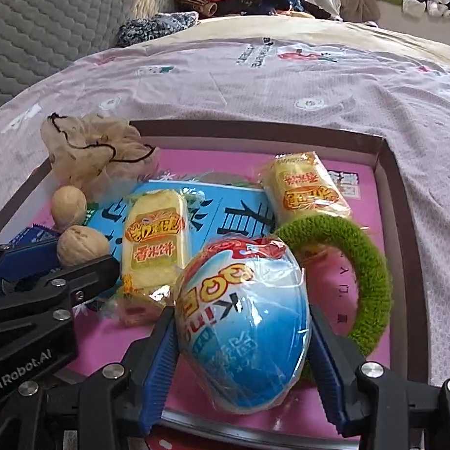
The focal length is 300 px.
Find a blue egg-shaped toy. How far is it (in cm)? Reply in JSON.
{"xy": [242, 304], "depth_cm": 8.6}
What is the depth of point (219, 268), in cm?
9.5
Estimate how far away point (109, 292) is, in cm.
16.2
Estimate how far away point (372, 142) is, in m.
0.225
